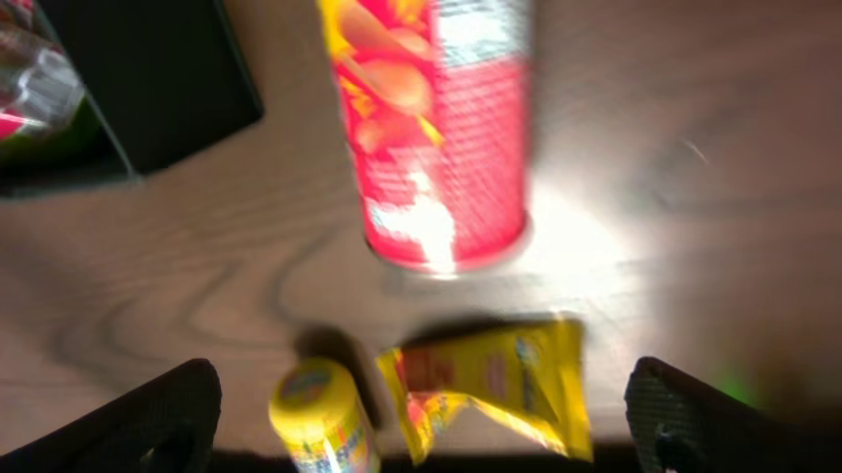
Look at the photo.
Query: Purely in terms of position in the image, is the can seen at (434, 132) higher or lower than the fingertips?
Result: Higher
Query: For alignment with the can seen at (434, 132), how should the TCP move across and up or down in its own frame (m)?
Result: 0.005 m right / 0.047 m up
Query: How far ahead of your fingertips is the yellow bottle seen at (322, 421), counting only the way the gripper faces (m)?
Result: 0.115 m
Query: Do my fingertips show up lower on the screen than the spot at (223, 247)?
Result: Yes
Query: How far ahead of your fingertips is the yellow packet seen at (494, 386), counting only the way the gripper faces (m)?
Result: 0.097 m
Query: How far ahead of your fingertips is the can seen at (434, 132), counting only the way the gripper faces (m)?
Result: 0.053 m
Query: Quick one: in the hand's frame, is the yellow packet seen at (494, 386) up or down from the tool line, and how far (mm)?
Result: 93 mm down
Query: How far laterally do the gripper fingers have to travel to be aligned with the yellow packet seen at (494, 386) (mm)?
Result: 39 mm right
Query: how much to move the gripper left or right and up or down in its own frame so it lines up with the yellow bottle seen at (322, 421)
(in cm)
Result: 5.8 cm left / 13.8 cm down
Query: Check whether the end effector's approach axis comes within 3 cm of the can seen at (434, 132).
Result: No
